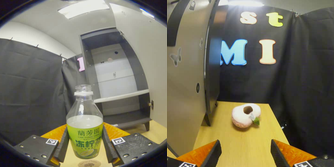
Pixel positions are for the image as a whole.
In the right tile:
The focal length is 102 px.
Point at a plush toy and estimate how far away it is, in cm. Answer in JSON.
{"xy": [246, 116], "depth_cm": 51.1}
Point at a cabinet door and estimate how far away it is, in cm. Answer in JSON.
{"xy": [175, 74], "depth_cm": 17.9}
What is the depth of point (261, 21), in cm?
79.7
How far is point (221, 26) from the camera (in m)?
0.495
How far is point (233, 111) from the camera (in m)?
0.548
